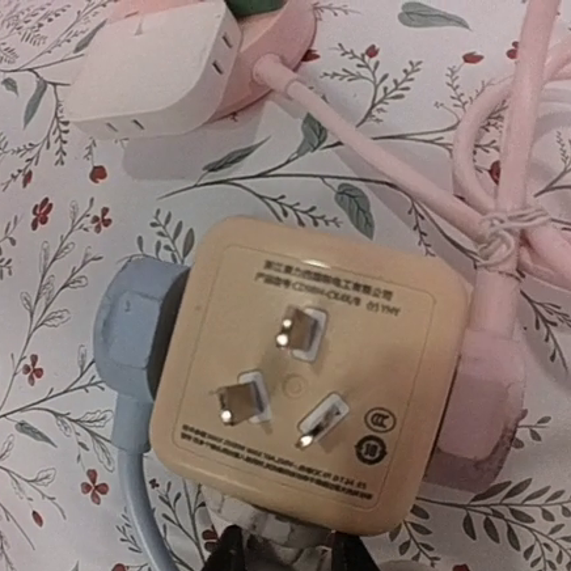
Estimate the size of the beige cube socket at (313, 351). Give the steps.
Actual span ≈ 5.4 cm
Opposite edges: (271, 509), (344, 239)
Apparent span = √((344 − 271)² + (509 − 239)²) = 280 px
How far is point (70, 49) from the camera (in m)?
0.231
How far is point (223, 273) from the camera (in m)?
0.088
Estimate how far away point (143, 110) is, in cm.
13.2
